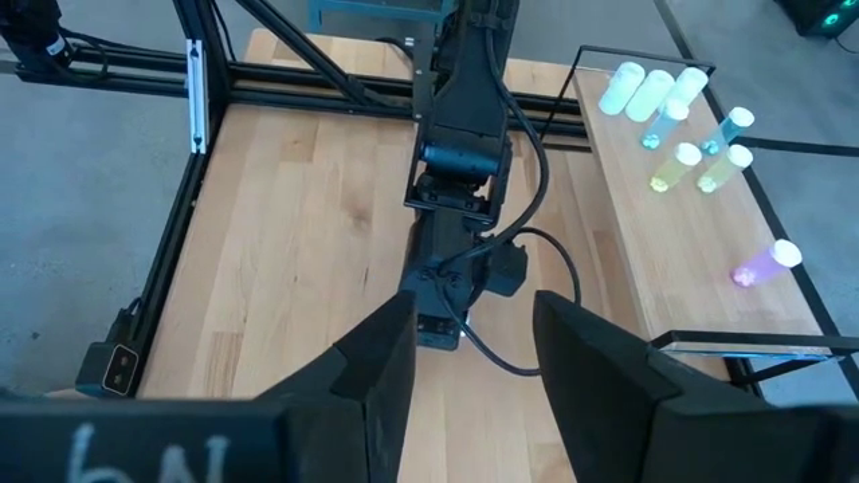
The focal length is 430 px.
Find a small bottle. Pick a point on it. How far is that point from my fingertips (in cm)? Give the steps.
Where the fingertips would meet: at (469, 310), depth ≈ 10.9 cm
Small bottle: at (687, 156), depth ≈ 46.3 cm
Forward = object depth - fingertip depth = 46.3 - 10.9 = 35.4 cm
Right of the fingertips ≈ 27.3 cm
Down from the fingertips ≈ -10.7 cm
Distance = √(forward² + right² + down²) = √(35.4² + 27.3² + (-10.7)²) = 46.0 cm
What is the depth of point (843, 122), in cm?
240.2
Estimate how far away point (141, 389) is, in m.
0.46
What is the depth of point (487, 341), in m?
0.54
